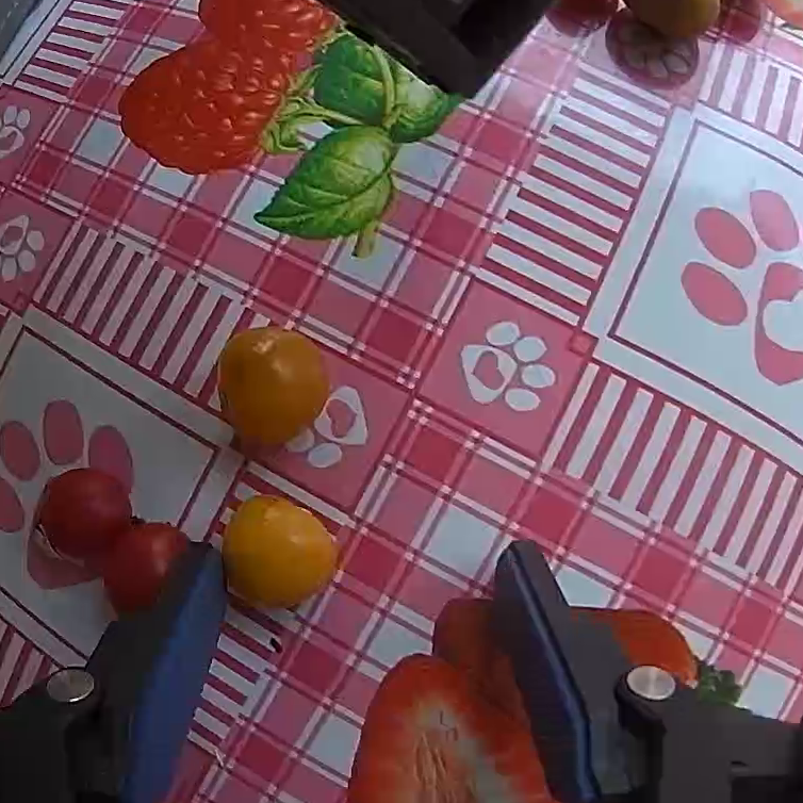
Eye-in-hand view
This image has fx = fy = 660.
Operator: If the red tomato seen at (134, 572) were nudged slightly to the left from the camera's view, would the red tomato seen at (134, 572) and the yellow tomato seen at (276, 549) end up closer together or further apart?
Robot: further apart
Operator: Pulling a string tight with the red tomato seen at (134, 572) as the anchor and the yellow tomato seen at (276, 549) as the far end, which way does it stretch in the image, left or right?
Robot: right
